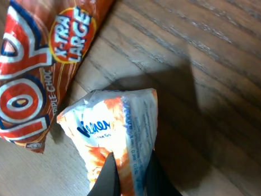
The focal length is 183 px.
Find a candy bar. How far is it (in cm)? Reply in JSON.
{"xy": [34, 73], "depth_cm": 9.2}
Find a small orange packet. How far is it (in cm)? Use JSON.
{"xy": [113, 132], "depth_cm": 7.6}
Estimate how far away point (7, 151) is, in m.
0.20
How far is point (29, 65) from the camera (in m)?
0.09
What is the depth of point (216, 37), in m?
0.07
